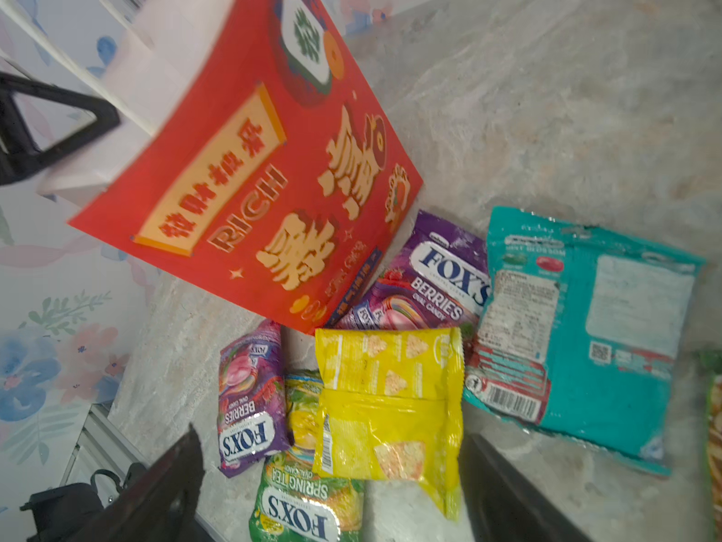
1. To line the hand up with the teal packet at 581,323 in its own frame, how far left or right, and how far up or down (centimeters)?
The gripper should go 18.3 centimeters right and 4.1 centimeters down.
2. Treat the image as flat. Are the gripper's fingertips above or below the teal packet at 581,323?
In the image, the gripper's fingertips are below the teal packet at 581,323.
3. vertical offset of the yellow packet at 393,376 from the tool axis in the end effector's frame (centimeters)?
The gripper should go 9.9 centimeters down.
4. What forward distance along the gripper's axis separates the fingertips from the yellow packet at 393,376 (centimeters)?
Still 13.2 centimeters.
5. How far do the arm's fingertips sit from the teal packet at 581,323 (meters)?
That's about 0.222 meters.
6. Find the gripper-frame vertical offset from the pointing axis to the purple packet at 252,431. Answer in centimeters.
Go 21.2 centimeters down.
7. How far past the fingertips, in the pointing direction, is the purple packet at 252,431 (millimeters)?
172 millimeters forward.
